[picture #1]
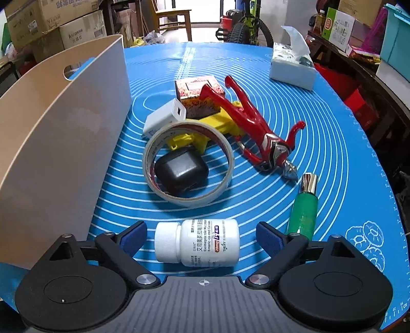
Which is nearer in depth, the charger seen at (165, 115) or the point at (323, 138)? the charger seen at (165, 115)
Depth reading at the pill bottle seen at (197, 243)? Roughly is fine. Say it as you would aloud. one hundred twenty-five millimetres
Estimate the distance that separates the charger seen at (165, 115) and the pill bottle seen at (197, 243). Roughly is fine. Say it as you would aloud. one hundred thirty-eight millimetres
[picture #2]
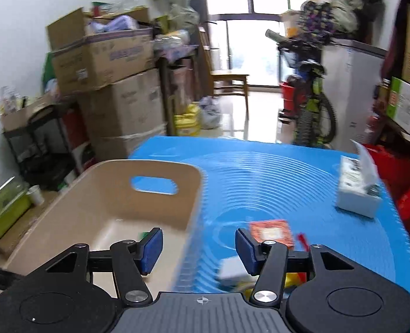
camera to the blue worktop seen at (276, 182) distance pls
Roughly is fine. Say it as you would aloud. four hundred fifty-three millimetres
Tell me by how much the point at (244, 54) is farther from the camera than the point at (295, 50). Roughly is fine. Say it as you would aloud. one thousand six hundred forty-five millimetres
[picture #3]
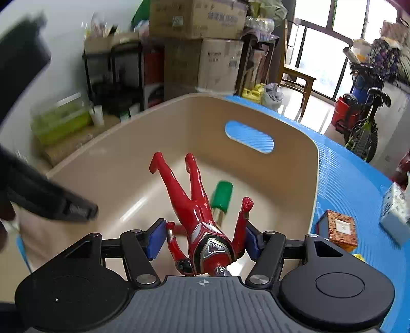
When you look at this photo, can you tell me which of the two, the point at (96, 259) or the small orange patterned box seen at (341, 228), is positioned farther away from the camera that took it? the small orange patterned box seen at (341, 228)
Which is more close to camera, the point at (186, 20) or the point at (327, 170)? the point at (327, 170)
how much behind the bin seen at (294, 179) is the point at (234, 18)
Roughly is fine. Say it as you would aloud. four hundred eighty-seven millimetres
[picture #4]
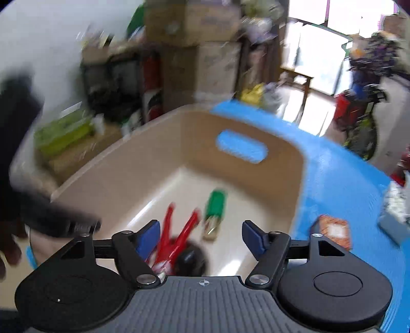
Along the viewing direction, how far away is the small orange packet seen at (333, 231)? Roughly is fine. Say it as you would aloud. two hundred thirty-six millimetres
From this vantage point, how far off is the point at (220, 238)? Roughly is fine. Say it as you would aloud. two hundred sixty-five millimetres
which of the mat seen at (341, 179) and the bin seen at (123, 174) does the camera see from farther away the mat
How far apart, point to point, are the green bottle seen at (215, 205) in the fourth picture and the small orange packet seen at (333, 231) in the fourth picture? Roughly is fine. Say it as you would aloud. one hundred eighty-nine millimetres
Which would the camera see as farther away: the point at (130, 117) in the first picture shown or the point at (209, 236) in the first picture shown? the point at (130, 117) in the first picture shown
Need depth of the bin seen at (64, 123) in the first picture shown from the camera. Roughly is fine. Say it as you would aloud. one hundred three millimetres
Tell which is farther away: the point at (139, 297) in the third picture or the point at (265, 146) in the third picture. the point at (265, 146) in the third picture
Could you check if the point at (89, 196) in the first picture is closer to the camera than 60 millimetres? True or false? false
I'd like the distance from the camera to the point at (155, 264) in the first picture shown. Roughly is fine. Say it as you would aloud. one hundred forty-nine millimetres
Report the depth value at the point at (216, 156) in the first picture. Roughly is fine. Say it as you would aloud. two hundred fifteen millimetres
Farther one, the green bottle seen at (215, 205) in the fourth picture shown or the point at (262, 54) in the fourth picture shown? the point at (262, 54) in the fourth picture shown
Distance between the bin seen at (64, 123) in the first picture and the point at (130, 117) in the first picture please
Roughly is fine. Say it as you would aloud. one hundred sixty-five millimetres
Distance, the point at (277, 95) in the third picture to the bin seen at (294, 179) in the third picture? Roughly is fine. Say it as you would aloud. one thousand six hundred sixteen millimetres
